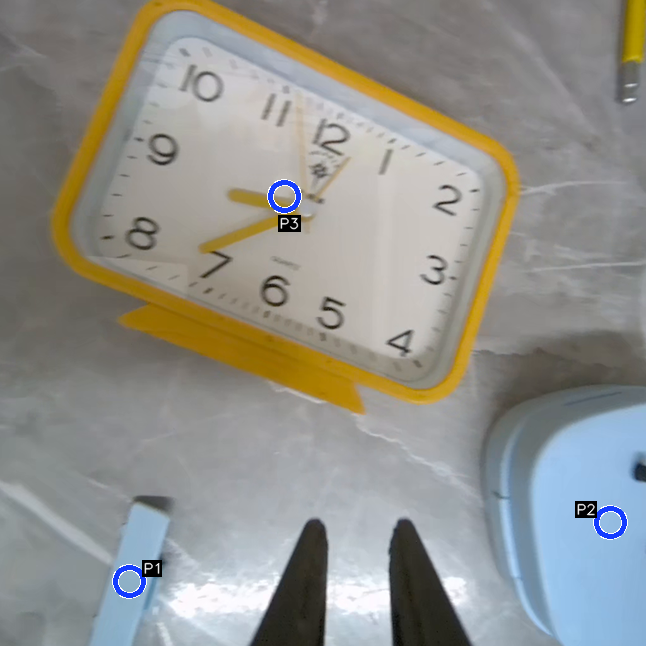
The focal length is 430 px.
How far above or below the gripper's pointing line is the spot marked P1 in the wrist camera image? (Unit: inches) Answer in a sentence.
Jog 3.1 inches down.
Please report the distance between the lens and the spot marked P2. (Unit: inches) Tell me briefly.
Looks like 6.4 inches.
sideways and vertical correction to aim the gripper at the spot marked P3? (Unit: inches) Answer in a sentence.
The move is 1.0 inches left and 2.0 inches up.
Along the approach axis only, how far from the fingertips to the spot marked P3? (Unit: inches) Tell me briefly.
Approximately 3.8 inches.
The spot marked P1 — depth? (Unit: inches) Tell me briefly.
6.7 inches or so.
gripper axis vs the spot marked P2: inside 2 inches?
No
